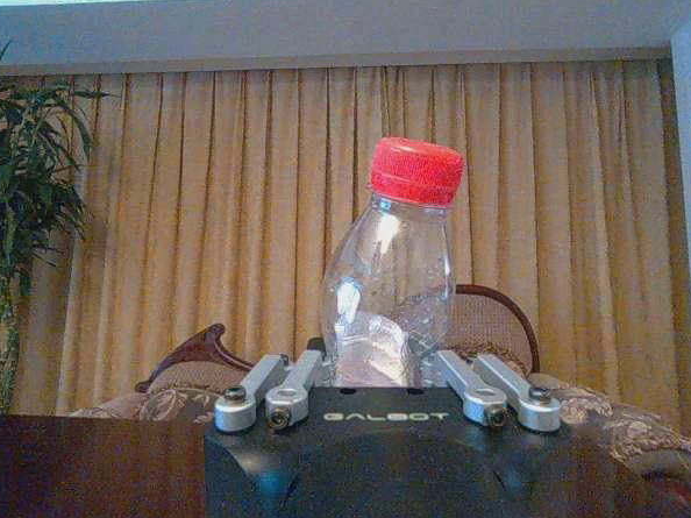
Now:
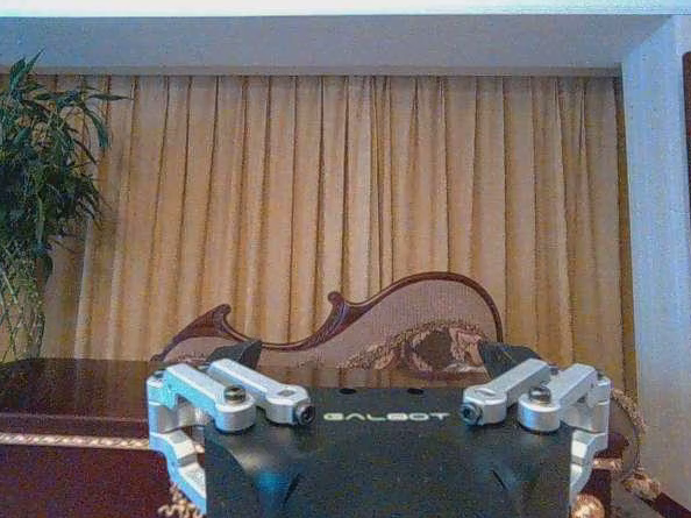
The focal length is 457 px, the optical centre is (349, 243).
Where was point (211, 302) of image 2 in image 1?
[208, 319]
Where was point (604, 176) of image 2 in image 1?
[649, 172]
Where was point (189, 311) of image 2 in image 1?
[184, 329]
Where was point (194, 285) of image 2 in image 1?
[190, 301]
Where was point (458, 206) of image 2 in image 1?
[482, 209]
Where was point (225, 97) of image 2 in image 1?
[222, 94]
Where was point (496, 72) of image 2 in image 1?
[522, 57]
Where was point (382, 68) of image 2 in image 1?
[394, 55]
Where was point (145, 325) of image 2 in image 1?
[138, 345]
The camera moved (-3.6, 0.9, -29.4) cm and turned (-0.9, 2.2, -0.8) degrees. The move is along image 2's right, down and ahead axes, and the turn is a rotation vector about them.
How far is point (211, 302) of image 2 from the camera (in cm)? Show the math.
Match in image 1: (208, 319)
Lens distortion: small
With the camera's turn undone = (208, 319) rotated by (0.9, -2.2, 0.8) degrees = (188, 310)
Parallax in x = 188 - 211 = -23 px
Pixels from centre = 188 - 349 = -161 px
Depth = (focal length * move right - pixels from centre * move ahead) / parallax = (457 * (-3.6) - (-161) * (-29.4)) / (-23) = (-1645.2 - 4733.4) / (-23) = -6378.6 / (-23) = 277.3 cm
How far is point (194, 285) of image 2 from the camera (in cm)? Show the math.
Match in image 1: (190, 301)
Lens distortion: small
With the camera's turn undone = (190, 301) rotated by (0.9, -2.2, 0.8) degrees = (170, 292)
Parallax in x = 170 - 194 = -24 px
Pixels from centre = 170 - 349 = -179 px
Depth = (focal length * move right - pixels from centre * move ahead) / parallax = (457 * (-3.6) - (-179) * (-29.4)) / (-24) = (-1645.2 - 5262.6) / (-24) = -6907.8 / (-24) = 287.8 cm
